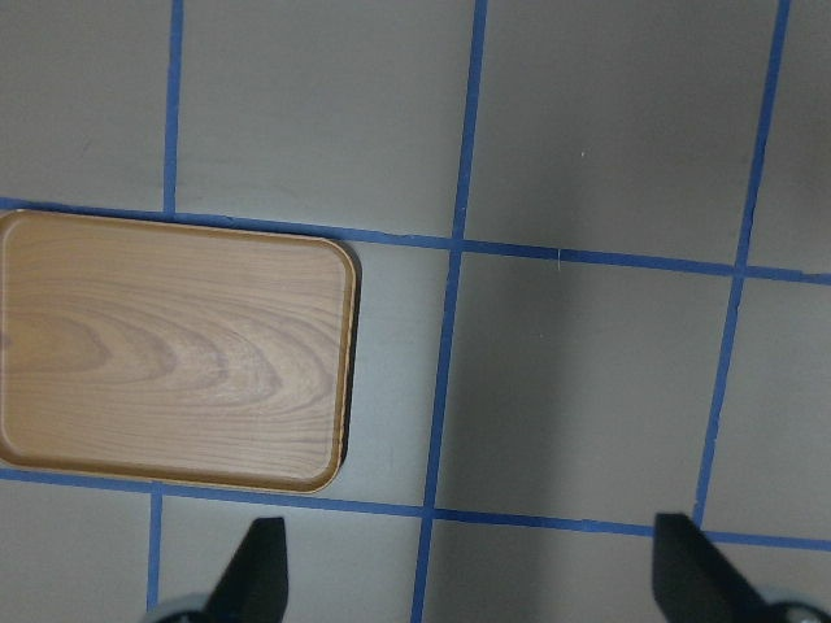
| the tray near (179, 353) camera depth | 51.6 cm |
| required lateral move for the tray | left |
